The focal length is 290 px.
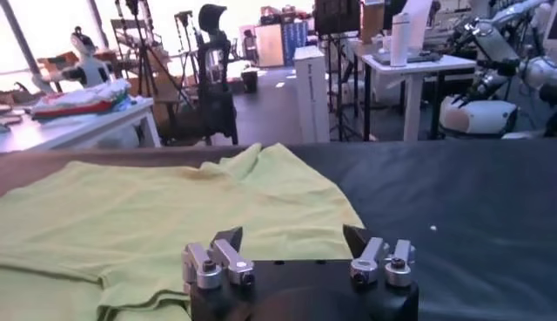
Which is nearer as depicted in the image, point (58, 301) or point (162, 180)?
point (58, 301)

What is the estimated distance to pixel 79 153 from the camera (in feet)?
2.11

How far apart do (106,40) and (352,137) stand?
169.18 inches

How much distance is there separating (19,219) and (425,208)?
560mm

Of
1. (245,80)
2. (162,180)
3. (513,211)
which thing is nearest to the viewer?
(513,211)

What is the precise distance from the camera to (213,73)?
191.7cm

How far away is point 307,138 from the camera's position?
3.955 feet

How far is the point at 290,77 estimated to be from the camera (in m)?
6.02

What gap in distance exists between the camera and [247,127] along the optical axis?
10.972ft

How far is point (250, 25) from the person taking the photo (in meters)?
7.14

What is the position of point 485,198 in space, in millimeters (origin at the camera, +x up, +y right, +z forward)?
(-40, 250, 346)

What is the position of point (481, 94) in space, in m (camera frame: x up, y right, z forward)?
(0.426, 1.210, 1.707)

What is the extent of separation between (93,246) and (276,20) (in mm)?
7843

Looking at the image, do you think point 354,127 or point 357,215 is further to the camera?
point 354,127

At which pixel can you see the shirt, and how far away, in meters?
[174, 205], 0.405 meters

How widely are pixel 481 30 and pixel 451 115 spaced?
0.66 m

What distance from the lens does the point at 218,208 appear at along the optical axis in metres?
0.39

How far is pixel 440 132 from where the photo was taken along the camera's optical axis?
2472 millimetres
